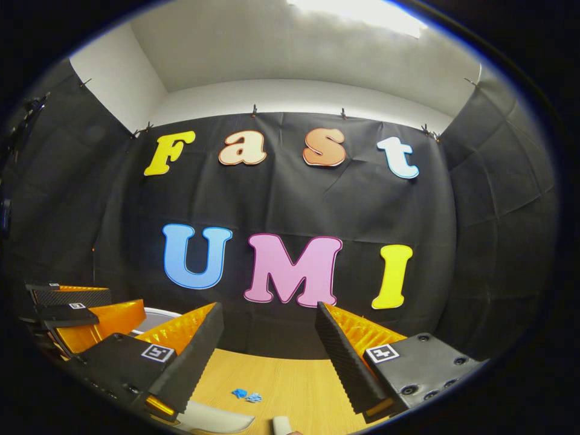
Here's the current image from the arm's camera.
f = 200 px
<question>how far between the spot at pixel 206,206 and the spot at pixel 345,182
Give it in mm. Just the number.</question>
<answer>578</answer>
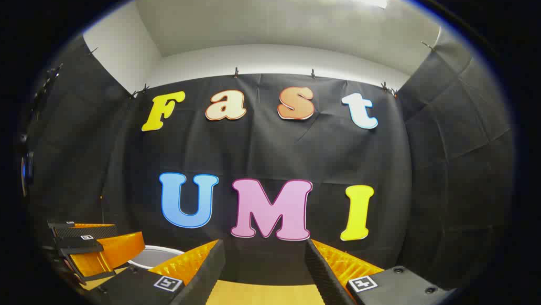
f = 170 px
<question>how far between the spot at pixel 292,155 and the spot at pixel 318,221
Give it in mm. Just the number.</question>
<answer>351</answer>
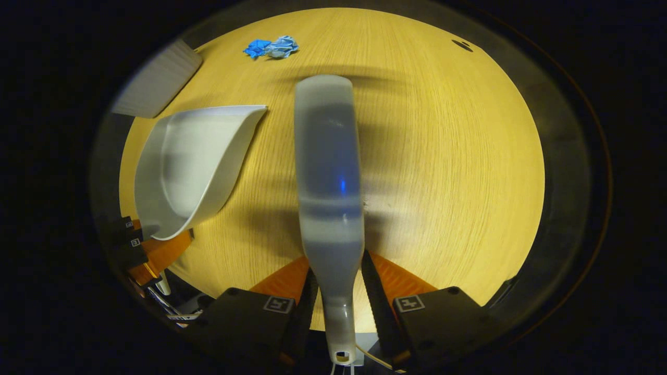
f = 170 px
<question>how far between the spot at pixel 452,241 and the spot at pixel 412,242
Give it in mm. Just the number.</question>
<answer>50</answer>
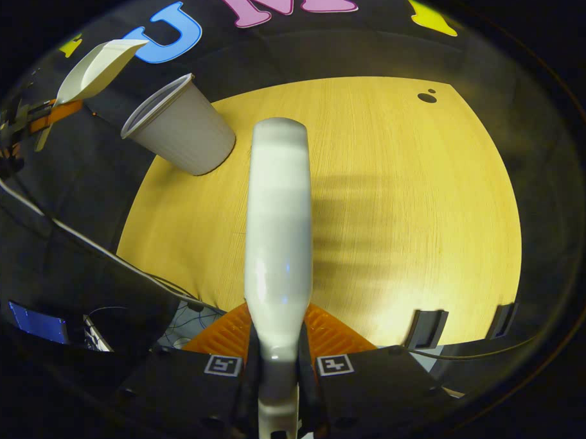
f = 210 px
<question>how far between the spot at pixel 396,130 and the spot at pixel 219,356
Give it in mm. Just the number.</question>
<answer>456</answer>
